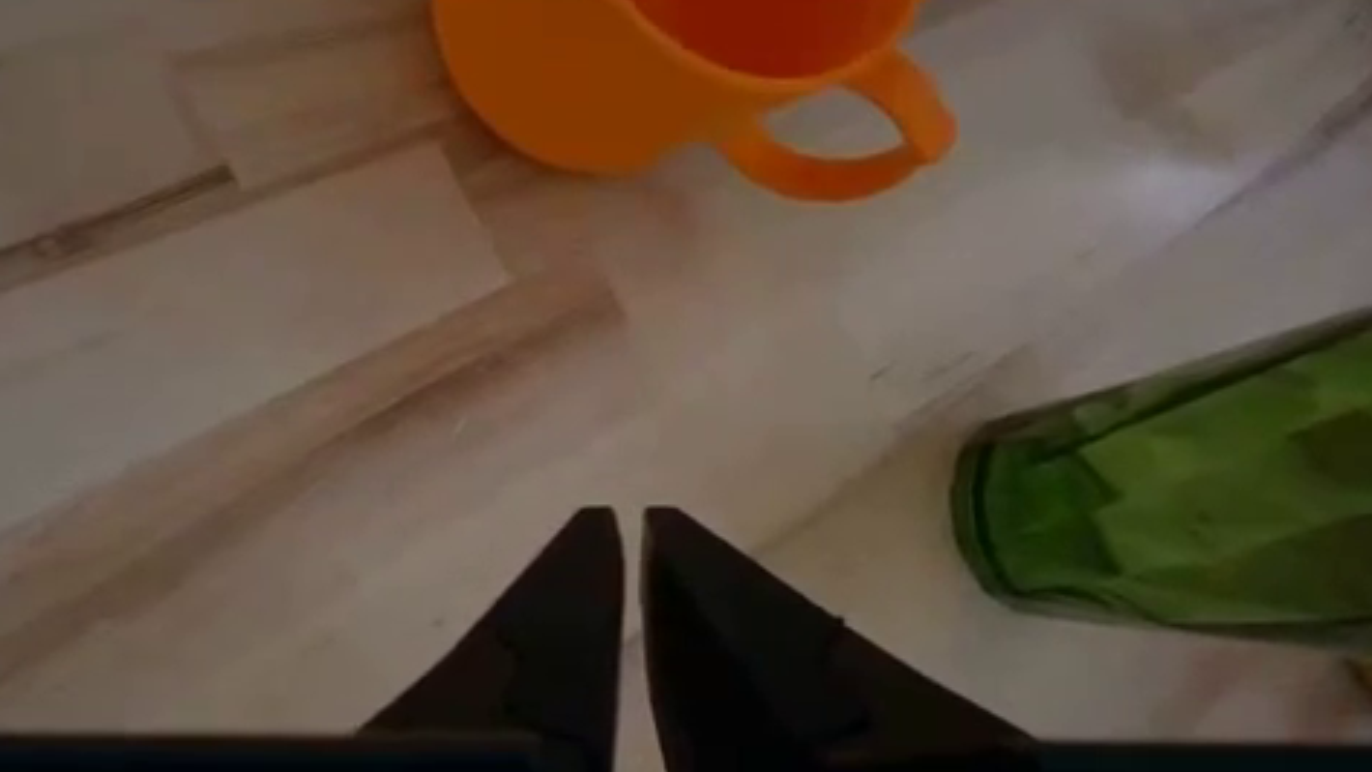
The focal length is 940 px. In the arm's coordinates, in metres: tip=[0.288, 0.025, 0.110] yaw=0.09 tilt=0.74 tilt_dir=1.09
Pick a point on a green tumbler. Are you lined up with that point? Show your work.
Green tumbler: pixel (1228, 500)
Spot straight below the gripper: (365, 599)
Offset right in the picture ≈ 0.173 m
Offset up in the picture ≈ 0.021 m
Picture right, in the arm's axes = (cos(yaw), sin(yaw)) = (cos(0.09), sin(0.09)) = (0.996, 0.090)
Picture up, in the arm's axes = (-sin(yaw), cos(yaw)) = (-0.090, 0.996)
Move = offset right * picture right + offset up * picture up = 0.173 * (0.996, 0.090) + 0.021 * (-0.090, 0.996) = (0.170, 0.036) m
Target = tip + move = (0.288, 0.025) + (0.170, 0.036) = (0.458, 0.061) m
Distance to move = sqrt(0.170^2 + 0.036^2) = 0.174 m
Lined up (within 0.02 m)? 0.174 >= 0.02, so no
